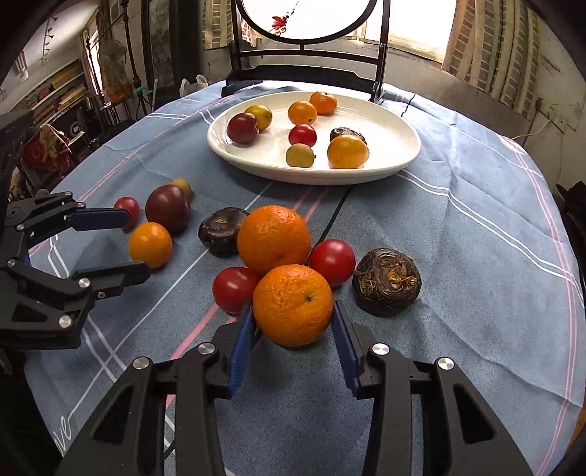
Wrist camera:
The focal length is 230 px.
Do you know how wide the orange fruit at (292, 300) is? Reply in plain English.

4.0 centimetres, roughly.

Order the orange fruit at (292, 300) and the white plate at (393, 142) by distance to the camera: which is closest? Reply in plain English.

the orange fruit

